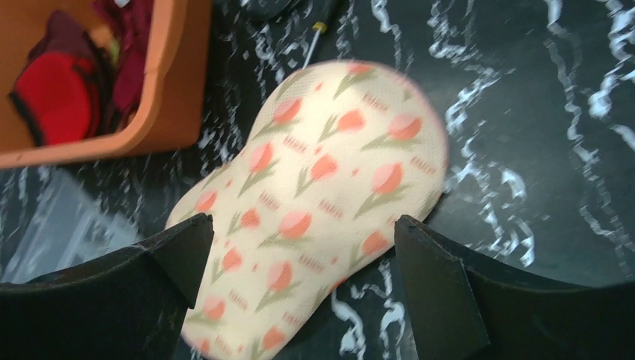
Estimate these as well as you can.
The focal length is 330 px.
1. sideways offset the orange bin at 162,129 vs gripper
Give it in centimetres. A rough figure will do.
From here, 15 cm to the left.
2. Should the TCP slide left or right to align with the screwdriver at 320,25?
Right for the screwdriver at 320,25.
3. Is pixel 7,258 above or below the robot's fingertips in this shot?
Pixel 7,258 appears below the robot's fingertips in the shot.
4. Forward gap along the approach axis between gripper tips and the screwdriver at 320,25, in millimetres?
277 mm or so.
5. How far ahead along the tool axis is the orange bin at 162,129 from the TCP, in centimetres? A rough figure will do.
The orange bin at 162,129 is 18 cm ahead.
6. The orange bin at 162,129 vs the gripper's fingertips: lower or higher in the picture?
The orange bin at 162,129 is higher in the picture.
